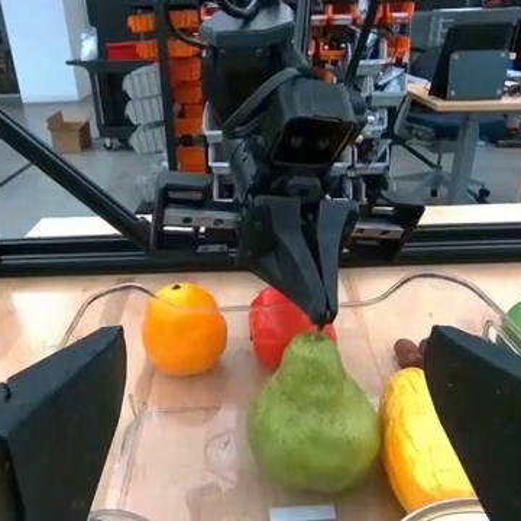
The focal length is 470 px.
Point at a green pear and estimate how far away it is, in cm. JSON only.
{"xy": [313, 413], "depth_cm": 27.0}
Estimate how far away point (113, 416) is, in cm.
9.7
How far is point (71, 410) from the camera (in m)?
0.077
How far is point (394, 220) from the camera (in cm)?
33.6
